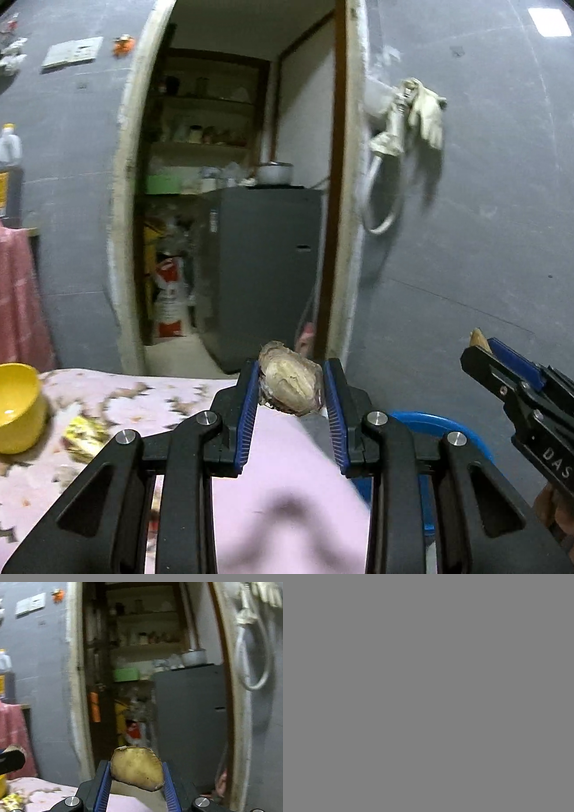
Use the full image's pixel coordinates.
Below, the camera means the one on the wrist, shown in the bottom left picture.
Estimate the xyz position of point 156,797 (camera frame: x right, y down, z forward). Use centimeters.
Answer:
(11.4, 70.3, 122.2)

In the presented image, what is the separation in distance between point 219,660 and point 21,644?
1.275 meters

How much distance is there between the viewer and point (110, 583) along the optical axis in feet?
6.482

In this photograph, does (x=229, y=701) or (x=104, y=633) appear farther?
(x=104, y=633)

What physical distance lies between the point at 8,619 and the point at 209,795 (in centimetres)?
161.2

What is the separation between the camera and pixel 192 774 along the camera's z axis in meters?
1.118

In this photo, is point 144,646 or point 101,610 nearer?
point 101,610

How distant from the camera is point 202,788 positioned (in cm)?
112.1

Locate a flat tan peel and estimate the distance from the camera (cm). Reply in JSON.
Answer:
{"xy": [137, 768], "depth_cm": 11.2}

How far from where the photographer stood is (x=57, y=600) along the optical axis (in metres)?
0.757

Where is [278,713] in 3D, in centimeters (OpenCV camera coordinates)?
(55.9, 5.3, 63.4)

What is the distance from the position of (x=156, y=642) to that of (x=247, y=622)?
150.4 cm

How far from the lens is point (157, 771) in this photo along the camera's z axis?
111 mm

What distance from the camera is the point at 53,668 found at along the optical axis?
0.760m

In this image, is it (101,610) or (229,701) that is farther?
(101,610)

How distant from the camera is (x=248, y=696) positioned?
28.95 inches

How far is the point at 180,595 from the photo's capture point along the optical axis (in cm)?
193.1

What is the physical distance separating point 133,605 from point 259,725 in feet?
6.100
